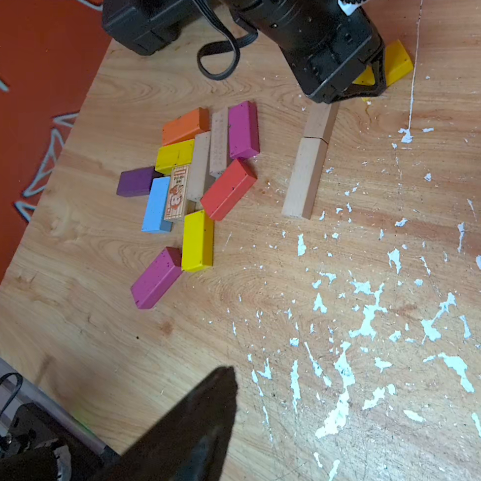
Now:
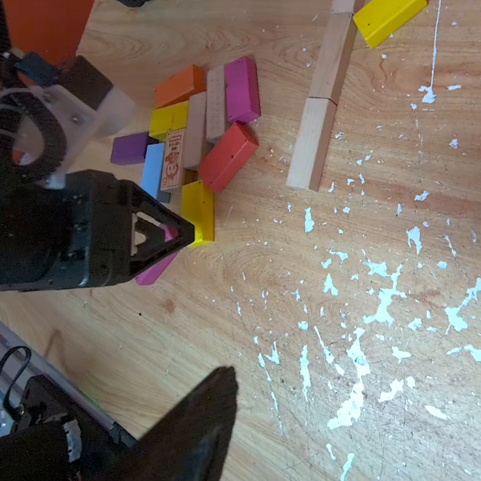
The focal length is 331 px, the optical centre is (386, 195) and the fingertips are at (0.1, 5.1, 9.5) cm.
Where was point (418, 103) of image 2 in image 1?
[398, 143]
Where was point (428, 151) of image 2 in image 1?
[406, 184]
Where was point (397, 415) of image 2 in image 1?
[379, 420]
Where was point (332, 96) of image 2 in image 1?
[324, 136]
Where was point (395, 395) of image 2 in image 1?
[377, 403]
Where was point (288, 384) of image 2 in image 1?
[279, 397]
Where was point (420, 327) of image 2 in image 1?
[399, 338]
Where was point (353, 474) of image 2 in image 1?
[338, 480]
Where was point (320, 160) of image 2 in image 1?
[312, 192]
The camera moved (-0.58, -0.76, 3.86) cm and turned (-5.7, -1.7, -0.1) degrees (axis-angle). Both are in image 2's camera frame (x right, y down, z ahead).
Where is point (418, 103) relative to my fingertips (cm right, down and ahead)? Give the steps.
Match in image 1: (398, 143)
Lens distortion: small
Without the rotation = (398, 143) rotated by (5.7, 1.7, 0.1) degrees = (408, 109)
Parallax in x = 408 - 418 = -10 px
Pixels from centre = 408 - 386 = 22 px
Depth = (focal length × move right - pixels from centre × move ahead) / parallax = (331 × (-0.58) - 22 × 3.86) / (-10) = (-191.98 - 84.92) / (-10) = -276.9 / (-10) = 27.7 cm
Right of the camera ≈ 2.7 cm
Down from the camera ≈ -7.2 cm
Offset = (right, down, depth) - fingertips = (2.7, -7.2, 27.7) - (0.1, 5.1, 9.5) = (2.6, -12.3, 18.2) cm
Is that point where the fingertips would close? no
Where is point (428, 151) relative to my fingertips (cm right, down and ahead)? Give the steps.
Match in image 1: (406, 184)
Lens distortion: small
Without the rotation = (406, 184) rotated by (5.7, 1.7, 0.1) degrees = (416, 151)
Parallax in x = 416 - 428 = -12 px
Pixels from centre = 416 - 386 = 30 px
Depth = (focal length × move right - pixels from centre × move ahead) / parallax = (331 × (-0.58) - 30 × 3.86) / (-12) = (-191.98 - 115.8) / (-12) = -307.78 / (-12) = 25.6 cm
Right of the camera ≈ 3.2 cm
Down from the camera ≈ -3.1 cm
Offset = (right, down, depth) - fingertips = (3.2, -3.1, 25.6) - (0.1, 5.1, 9.5) = (3.1, -8.2, 16.1) cm
Is that point where the fingertips would close? no
